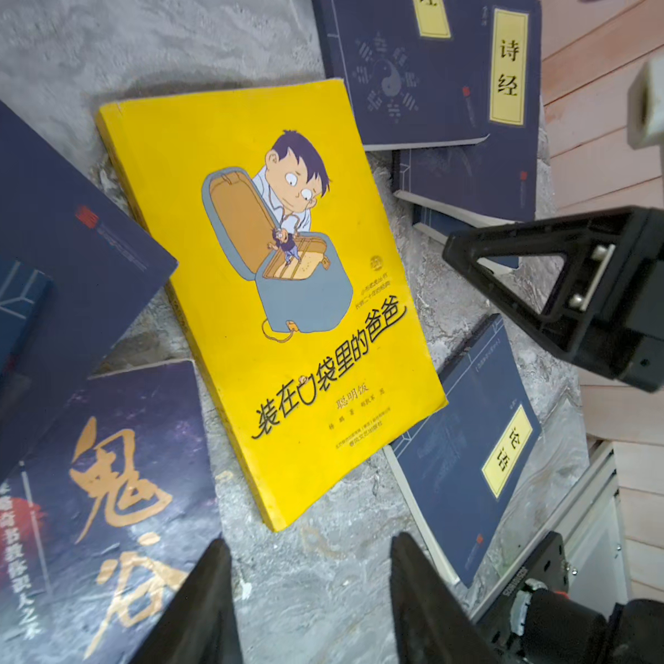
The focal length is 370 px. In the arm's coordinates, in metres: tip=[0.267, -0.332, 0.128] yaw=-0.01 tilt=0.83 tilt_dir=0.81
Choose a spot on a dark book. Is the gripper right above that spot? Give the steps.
Dark book: pixel (459, 460)
Going straight down, the gripper lands at: (193, 477)
Gap right in the image ~ 0.218 m
Gap up in the image ~ -0.022 m, ignoring height (the point only appears above the landing spot because of the viewpoint)
Image right, in the arm's axes = (cos(yaw), sin(yaw)) = (cos(-0.01), sin(-0.01)) = (1.000, -0.010)
Image up, in the arm's axes = (-sin(yaw), cos(yaw)) = (0.010, 1.000)
Move = gap right * image right + gap up * image up = 0.218 * (1.000, -0.010) + (-0.022) * (0.010, 1.000) = (0.218, -0.024) m
New position = tip + move = (0.267, -0.332) + (0.218, -0.024) = (0.485, -0.356) m
Distance to move = sqrt(0.218**2 + (-0.024)**2) = 0.219 m
Lined up (within 0.02 m)? 0.219 >= 0.02, so no
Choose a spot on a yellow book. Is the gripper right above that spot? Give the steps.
Yellow book: pixel (245, 174)
Going straight down, the gripper lands at: (193, 477)
Gap right in the image ~ 0.023 m
Gap up in the image ~ 0.139 m
Image right, in the arm's axes = (cos(yaw), sin(yaw)) = (cos(-0.01), sin(-0.01)) = (1.000, -0.010)
Image up, in the arm's axes = (-sin(yaw), cos(yaw)) = (0.010, 1.000)
Move = gap right * image right + gap up * image up = 0.023 * (1.000, -0.010) + 0.139 * (0.010, 1.000) = (0.024, 0.139) m
New position = tip + move = (0.267, -0.332) + (0.024, 0.139) = (0.291, -0.193) m
Distance to move = sqrt(0.024**2 + 0.139**2) = 0.141 m
Lined up (within 0.02 m)? 0.141 >= 0.02, so no
